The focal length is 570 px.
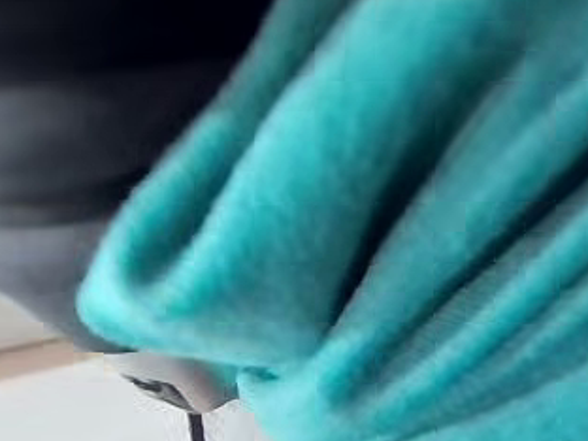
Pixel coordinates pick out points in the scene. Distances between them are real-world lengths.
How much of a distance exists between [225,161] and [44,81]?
0.073ft

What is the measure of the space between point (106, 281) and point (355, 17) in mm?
36

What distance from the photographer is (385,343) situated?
0.173 ft

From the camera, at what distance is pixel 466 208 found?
5.5cm

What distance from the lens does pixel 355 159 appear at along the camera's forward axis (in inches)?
2.47

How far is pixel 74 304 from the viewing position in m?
0.077

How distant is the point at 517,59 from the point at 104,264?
4.6 cm

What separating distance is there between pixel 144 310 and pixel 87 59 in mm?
27

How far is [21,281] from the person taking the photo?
7.5 centimetres

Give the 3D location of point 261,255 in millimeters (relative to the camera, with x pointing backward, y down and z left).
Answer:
(-52, 3, 3)

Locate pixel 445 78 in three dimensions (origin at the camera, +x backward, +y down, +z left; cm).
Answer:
(-6.3, -1.5, -1.6)

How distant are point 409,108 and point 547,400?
33 mm

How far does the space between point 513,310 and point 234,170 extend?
0.027 m

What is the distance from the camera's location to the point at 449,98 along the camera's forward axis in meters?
0.063

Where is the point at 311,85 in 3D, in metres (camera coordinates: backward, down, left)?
(-0.062, -0.014, -0.002)

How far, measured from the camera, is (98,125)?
6.3cm

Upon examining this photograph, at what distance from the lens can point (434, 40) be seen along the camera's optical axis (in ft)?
0.200

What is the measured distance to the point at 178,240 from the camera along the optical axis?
5.5cm
